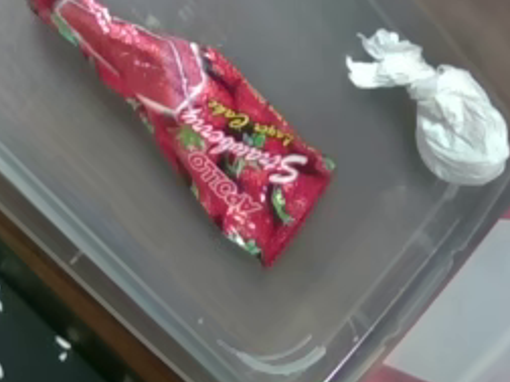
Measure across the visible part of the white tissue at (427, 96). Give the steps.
Real span ≈ 7.8 cm
Edge pixels: (373, 34), (497, 175)
Apparent span = √((497 − 373)² + (175 − 34)²) = 188 px
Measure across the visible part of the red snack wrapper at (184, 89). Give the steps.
Real span ≈ 4.0 cm
Edge pixels: (148, 126), (219, 55)
Apparent span = √((219 − 148)² + (126 − 55)²) = 100 px
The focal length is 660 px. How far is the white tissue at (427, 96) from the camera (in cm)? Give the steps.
Depth = focal length × real span / apparent span = 660 × 7.8 / 188 = 27.4 cm
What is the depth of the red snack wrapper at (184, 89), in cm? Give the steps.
Depth = focal length × real span / apparent span = 660 × 4.0 / 100 = 26.4 cm
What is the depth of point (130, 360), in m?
0.256
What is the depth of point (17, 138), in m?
0.245
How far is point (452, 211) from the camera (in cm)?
29.6
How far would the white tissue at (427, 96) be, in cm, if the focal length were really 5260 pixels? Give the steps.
Depth = focal length × real span / apparent span = 5260 × 7.8 / 188 = 218.2 cm
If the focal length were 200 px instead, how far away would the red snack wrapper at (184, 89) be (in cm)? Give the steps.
Depth = focal length × real span / apparent span = 200 × 4.0 / 100 = 8.0 cm
